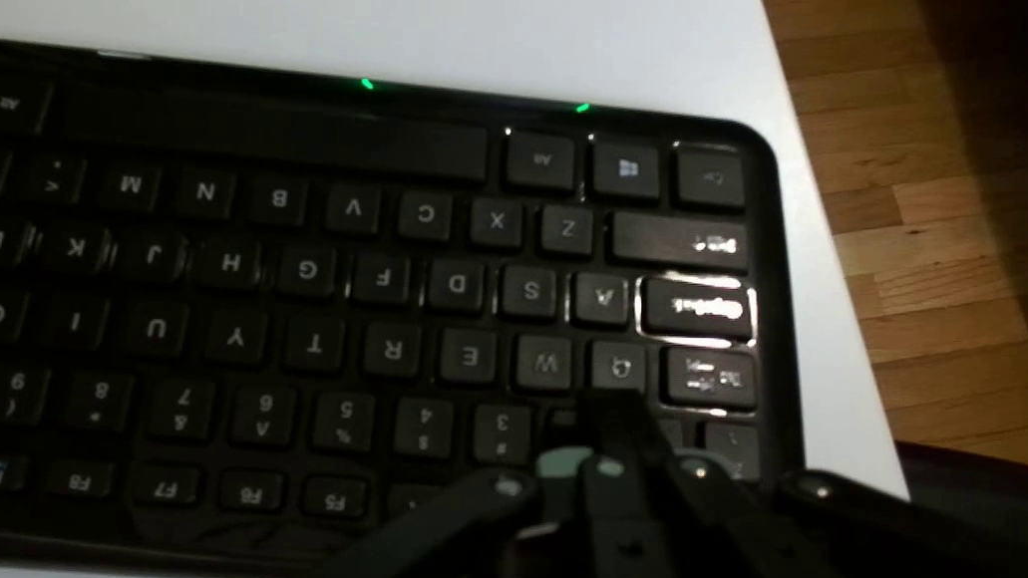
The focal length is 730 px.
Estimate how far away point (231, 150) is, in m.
0.195
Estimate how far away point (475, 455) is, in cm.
17.4
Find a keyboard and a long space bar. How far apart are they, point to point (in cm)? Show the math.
Keyboard: pixel (233, 295), depth: about 18.4 cm
Long space bar: pixel (211, 126), depth: about 19.7 cm
Gap in the image plane: about 4.8 cm
Depth gap = 19.7 - 18.4 = 1.3 cm
Total distance = sqrt(gap in the image plane^2 + depth gap^2) = sqrt(4.8^2 + 1.3^2) = 5.0 cm
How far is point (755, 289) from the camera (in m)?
0.196
